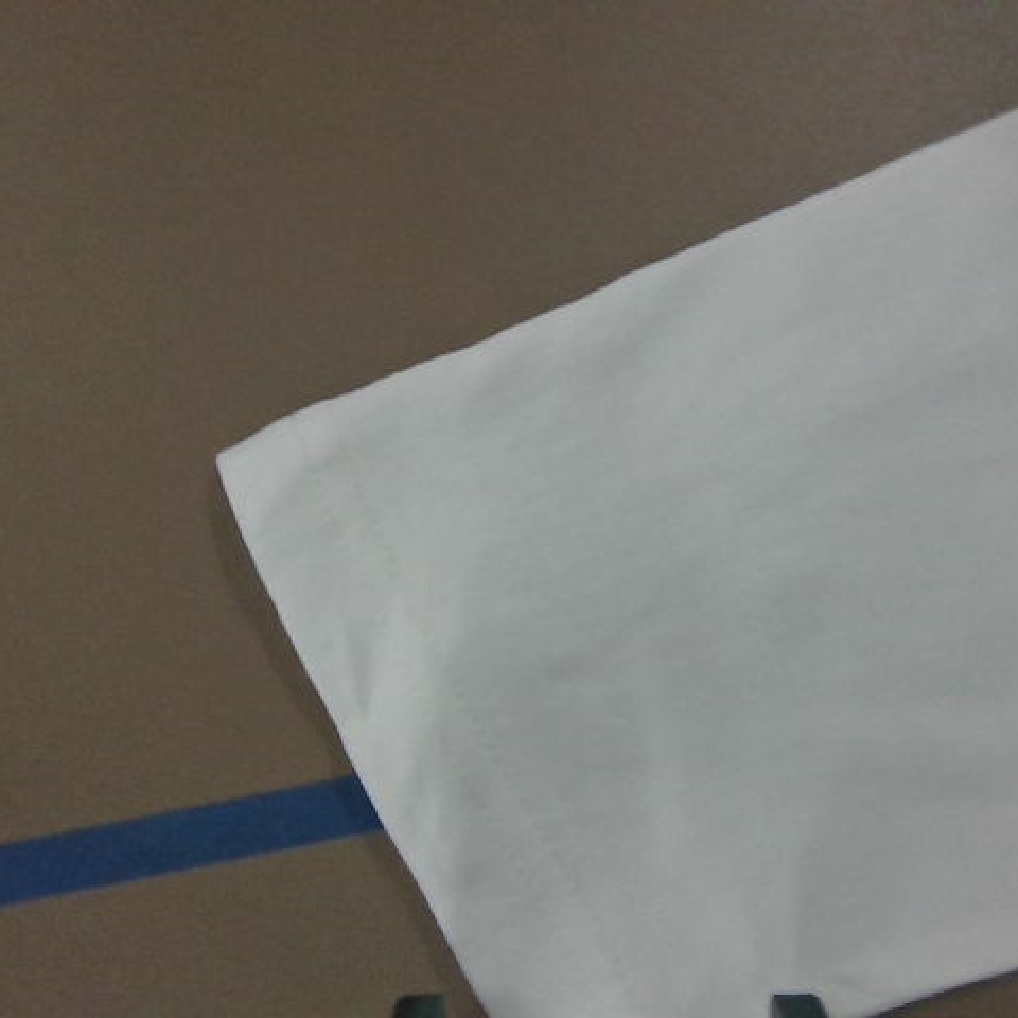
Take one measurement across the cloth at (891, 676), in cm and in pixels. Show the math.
Real size ~ 13.9 cm
Edges: (710, 241), (1013, 967)
Size in pixels = sqrt((1013 - 710)**2 + (967 - 241)**2) = 787 px
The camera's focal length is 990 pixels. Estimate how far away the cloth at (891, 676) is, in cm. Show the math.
Depth = focal length * real size / size in pixels = 990 * 13.9 / 787 = 17.5 cm
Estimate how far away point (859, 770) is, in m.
0.172
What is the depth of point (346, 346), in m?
0.184
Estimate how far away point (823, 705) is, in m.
0.174
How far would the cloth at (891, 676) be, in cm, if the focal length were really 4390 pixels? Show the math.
Depth = focal length * real size / size in pixels = 4390 * 13.9 / 787 = 77.5 cm
